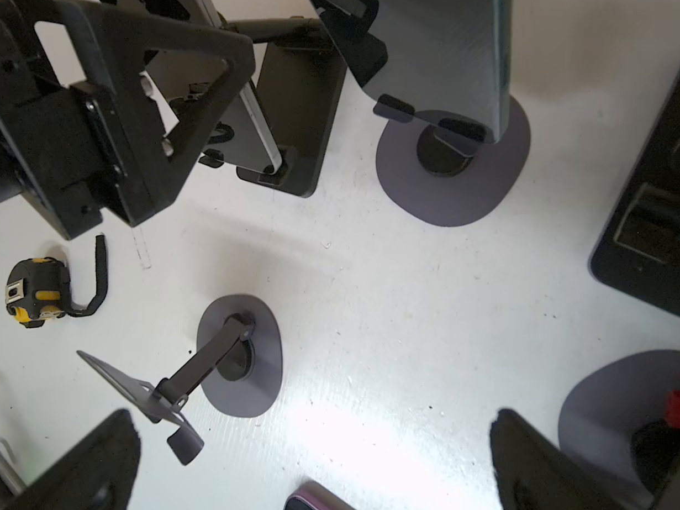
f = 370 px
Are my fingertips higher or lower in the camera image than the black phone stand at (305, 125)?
Lower
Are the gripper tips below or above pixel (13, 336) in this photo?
Below
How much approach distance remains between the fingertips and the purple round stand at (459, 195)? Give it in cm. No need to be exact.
13 cm
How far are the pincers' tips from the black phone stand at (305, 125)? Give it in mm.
204 mm
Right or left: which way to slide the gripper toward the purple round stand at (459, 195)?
Right
